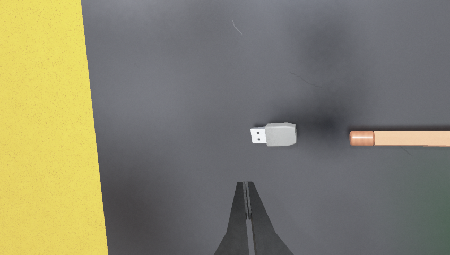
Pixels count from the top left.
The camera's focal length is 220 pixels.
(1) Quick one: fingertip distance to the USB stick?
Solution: Close to 4.9 centimeters.
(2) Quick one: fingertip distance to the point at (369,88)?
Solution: Close to 9.9 centimeters.
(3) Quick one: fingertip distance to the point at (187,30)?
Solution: Close to 12.4 centimeters.
